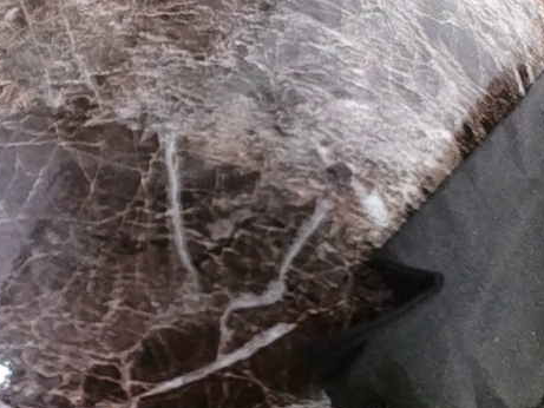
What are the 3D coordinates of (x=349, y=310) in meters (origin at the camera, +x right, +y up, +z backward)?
(0.022, -0.030, -0.108)

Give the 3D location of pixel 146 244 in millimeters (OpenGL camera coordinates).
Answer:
(-30, -10, -94)

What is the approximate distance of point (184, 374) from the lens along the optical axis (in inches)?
3.71

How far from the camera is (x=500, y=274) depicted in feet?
0.391

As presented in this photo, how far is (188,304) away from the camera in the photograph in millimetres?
96

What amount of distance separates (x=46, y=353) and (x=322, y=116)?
0.096 meters

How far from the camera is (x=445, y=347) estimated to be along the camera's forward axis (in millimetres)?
110

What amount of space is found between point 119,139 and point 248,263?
0.146 feet

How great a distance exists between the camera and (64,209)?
0.089 m

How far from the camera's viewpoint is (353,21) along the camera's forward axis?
115 mm

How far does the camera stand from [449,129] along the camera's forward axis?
12.3 cm

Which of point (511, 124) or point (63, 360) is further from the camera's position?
point (511, 124)

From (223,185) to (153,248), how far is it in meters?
0.023

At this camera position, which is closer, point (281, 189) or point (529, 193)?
point (281, 189)

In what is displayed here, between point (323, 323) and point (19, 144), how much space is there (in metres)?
0.092

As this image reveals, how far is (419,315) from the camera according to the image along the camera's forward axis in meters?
0.111

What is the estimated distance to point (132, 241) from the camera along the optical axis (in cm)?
9.3

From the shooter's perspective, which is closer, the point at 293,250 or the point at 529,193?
the point at 293,250

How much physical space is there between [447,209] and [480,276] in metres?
0.025

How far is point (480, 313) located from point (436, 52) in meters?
0.088

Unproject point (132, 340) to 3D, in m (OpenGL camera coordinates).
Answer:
(-0.034, -0.033, -0.091)
